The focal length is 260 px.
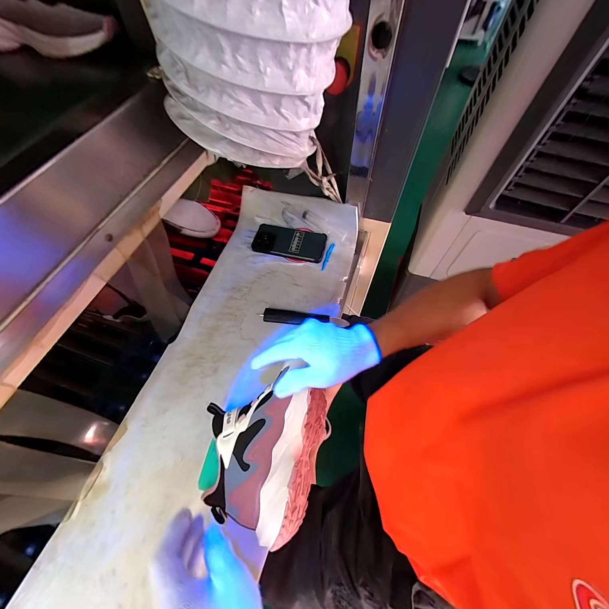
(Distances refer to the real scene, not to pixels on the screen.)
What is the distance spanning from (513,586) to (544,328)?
21.8cm

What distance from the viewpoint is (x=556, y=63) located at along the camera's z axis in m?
0.40

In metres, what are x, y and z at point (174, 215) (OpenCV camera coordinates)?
(-0.315, -0.217, 0.642)

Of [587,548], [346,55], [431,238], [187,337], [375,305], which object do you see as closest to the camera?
[587,548]

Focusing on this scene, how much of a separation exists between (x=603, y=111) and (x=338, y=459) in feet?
3.72

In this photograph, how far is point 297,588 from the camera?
0.48 metres

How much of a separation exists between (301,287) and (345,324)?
0.13 meters

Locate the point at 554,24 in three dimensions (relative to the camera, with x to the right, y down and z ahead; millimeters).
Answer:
(355, -397, 376)

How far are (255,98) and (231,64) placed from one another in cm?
3.8

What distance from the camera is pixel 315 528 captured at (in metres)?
0.52

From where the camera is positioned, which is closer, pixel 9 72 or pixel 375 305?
pixel 9 72

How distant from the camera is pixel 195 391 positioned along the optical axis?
47.1cm

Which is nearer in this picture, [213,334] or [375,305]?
[213,334]

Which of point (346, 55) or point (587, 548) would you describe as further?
point (346, 55)

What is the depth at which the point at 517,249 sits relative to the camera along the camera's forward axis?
2.150 ft

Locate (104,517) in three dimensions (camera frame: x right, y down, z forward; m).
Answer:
(-0.294, 0.314, 0.390)

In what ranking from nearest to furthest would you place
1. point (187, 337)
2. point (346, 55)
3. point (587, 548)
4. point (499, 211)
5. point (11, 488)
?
point (587, 548) → point (11, 488) → point (346, 55) → point (187, 337) → point (499, 211)

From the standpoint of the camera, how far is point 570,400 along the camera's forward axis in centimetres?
19.4

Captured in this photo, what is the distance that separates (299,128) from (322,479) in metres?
1.08

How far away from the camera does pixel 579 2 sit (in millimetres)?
350

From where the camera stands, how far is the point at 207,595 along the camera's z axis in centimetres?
26.7

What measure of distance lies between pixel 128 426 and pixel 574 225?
3.104 ft

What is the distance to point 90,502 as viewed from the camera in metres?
0.40
